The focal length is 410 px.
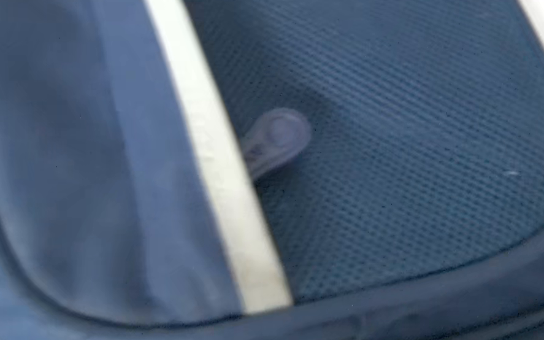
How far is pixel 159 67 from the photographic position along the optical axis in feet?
0.32

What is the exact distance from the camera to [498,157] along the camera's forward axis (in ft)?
0.33

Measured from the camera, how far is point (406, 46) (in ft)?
0.36

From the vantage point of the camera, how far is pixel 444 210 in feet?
0.32

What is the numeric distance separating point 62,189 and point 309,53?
65 millimetres

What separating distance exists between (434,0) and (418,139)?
0.138 feet

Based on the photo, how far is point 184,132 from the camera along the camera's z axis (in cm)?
9.0

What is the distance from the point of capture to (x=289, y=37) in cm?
10.9

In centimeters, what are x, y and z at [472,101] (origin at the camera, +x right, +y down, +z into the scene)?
(5.3, -1.7, 10.6)

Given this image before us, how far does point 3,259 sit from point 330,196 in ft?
0.22

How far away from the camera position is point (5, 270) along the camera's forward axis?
0.280ft

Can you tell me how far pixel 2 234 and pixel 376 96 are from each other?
88 mm

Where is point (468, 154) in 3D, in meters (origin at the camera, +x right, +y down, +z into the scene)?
(0.050, -0.004, 0.102)

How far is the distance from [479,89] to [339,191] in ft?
0.16

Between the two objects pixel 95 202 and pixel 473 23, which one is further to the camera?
pixel 473 23

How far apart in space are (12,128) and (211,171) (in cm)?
4.7

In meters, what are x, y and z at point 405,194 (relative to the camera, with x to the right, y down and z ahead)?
(0.033, 0.006, 0.098)

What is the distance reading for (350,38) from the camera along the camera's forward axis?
109 millimetres

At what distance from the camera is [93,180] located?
9.3cm
